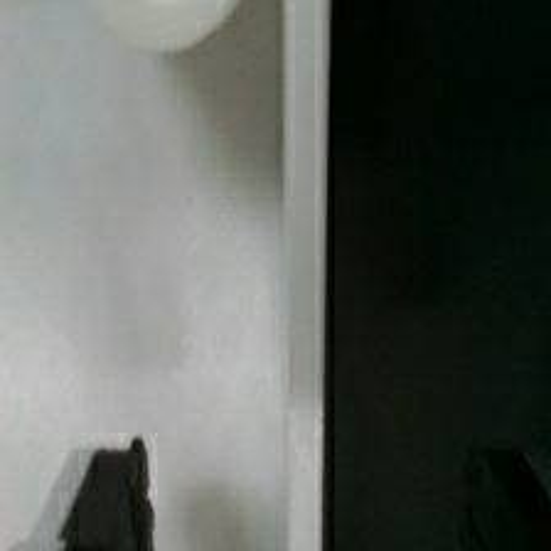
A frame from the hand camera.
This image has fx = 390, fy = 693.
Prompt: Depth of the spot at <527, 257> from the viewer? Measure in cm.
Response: 10.1 centimeters

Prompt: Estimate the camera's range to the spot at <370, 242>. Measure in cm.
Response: 9.8 centimeters

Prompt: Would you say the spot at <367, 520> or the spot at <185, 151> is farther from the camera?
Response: the spot at <367, 520>

